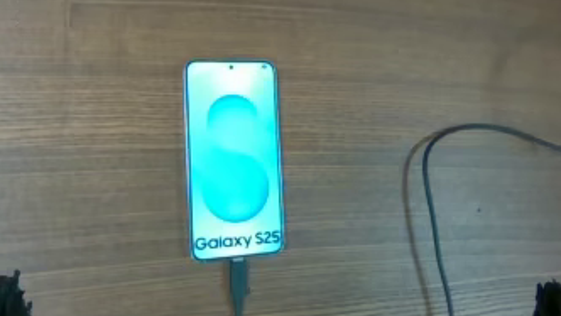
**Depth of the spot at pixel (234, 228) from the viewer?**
about 407 mm

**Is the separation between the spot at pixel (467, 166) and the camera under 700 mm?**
yes

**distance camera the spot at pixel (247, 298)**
about 418 mm

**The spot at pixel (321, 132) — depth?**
about 443 mm

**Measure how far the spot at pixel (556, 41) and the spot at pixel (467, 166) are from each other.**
about 170 mm

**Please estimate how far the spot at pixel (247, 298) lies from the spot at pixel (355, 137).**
about 153 mm

